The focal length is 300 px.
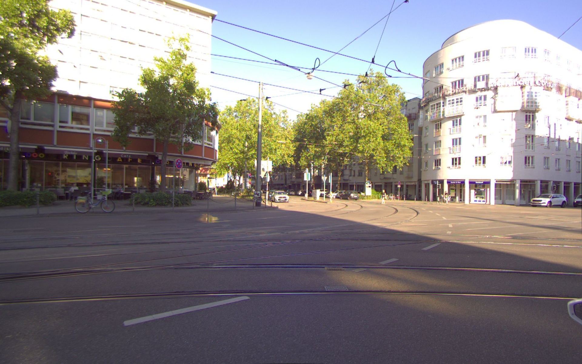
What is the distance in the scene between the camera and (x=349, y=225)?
454 inches

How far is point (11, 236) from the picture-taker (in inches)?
320

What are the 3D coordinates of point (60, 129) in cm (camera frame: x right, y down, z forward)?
(-1762, -395, 2261)

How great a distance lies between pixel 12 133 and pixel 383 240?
73.4ft

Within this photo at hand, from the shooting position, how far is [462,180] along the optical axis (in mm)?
43279

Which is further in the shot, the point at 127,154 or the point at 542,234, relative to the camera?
the point at 127,154

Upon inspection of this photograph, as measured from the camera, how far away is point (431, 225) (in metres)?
12.0

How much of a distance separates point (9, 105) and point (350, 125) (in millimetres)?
42860

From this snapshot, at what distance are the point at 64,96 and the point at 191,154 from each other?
1028cm

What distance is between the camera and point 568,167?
45.3m

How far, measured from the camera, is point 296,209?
2075 cm

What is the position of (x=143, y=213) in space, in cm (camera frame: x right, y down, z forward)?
(-799, 148, 1597)

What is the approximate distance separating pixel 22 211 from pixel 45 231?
8913 millimetres

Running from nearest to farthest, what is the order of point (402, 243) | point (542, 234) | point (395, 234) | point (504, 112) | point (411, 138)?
point (402, 243), point (395, 234), point (542, 234), point (504, 112), point (411, 138)

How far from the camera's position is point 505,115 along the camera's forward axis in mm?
41301

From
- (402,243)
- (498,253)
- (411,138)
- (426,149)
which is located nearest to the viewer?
(498,253)

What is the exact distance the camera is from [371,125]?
45.2m

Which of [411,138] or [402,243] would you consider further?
[411,138]

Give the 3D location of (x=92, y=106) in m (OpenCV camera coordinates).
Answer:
(-15.91, -5.92, 23.67)

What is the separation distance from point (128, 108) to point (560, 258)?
23706 mm

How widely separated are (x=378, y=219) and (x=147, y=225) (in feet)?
32.4

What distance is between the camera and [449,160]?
4497 centimetres

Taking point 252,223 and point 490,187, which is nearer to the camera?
point 252,223
